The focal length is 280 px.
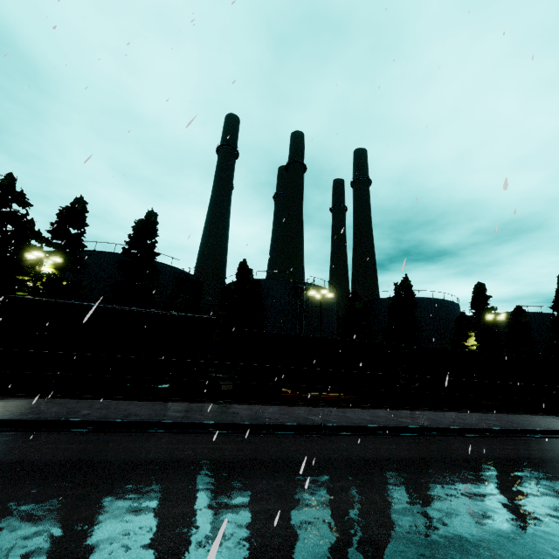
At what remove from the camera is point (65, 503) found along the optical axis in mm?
4395

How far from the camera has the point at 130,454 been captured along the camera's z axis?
688 cm

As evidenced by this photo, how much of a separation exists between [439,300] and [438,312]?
2.00 m

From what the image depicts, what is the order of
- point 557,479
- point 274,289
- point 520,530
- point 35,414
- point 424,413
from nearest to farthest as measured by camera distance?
point 520,530 < point 557,479 < point 35,414 < point 424,413 < point 274,289

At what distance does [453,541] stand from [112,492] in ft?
18.0

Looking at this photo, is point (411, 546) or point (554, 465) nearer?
point (411, 546)

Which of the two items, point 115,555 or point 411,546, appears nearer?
point 115,555

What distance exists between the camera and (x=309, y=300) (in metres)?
37.6

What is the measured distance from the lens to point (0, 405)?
10859mm

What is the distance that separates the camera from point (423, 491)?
5797 mm

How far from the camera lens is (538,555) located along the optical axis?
3838mm

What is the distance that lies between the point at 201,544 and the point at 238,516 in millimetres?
867

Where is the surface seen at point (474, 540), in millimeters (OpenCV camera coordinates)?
(2876, 3841, 4117)

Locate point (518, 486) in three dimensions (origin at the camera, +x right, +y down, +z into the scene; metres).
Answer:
(5.52, 4.77, 6.46)

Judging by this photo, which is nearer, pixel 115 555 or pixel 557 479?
pixel 115 555

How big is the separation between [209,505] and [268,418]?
720 cm

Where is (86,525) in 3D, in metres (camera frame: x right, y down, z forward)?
(-2.66, 3.40, 3.86)

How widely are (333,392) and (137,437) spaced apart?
12.9 meters

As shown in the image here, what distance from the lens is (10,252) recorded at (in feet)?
93.2

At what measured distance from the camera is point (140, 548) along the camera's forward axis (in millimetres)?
3465

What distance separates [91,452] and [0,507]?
290 centimetres

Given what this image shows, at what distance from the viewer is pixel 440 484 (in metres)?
6.25

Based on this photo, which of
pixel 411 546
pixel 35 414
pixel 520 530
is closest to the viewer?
pixel 411 546
